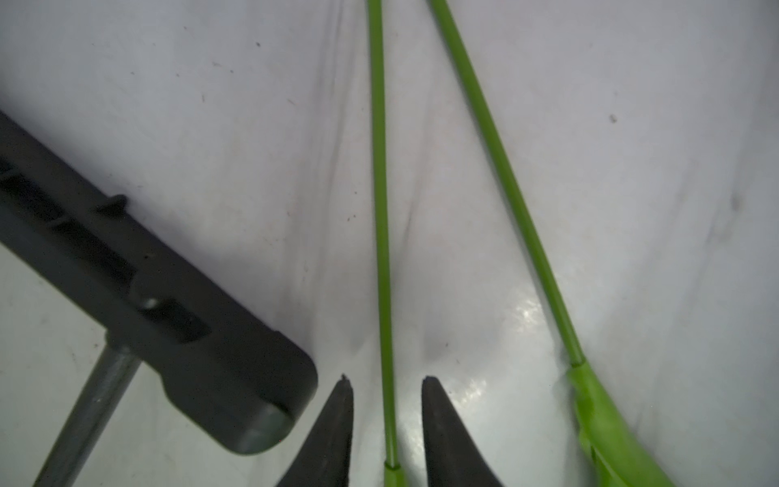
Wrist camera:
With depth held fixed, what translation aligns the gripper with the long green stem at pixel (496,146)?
Translate 3.7 cm to the right and 7.2 cm up.
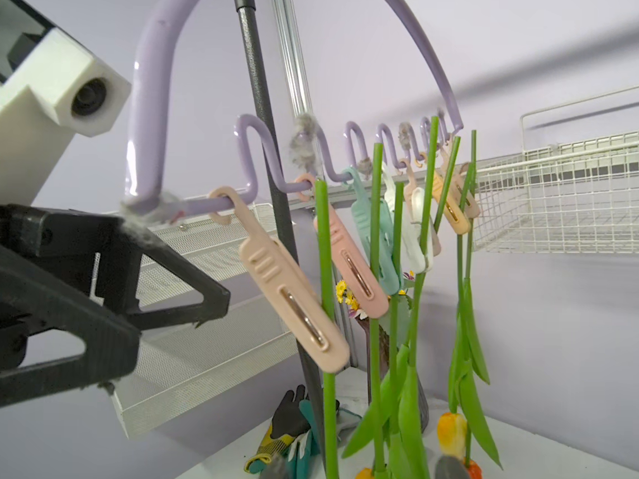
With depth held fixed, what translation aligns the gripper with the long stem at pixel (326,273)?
Translate 1.2 cm to the left and 2.8 cm up.
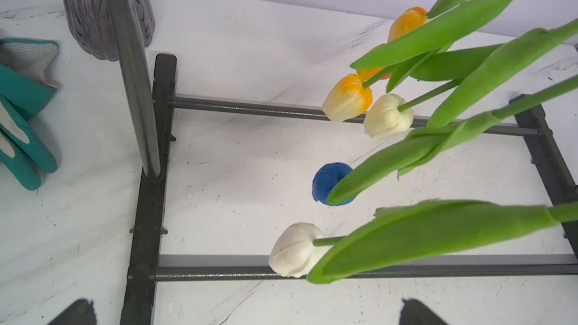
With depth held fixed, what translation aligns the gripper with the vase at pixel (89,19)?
Translate 18.1 cm to the left and 4.9 cm up.
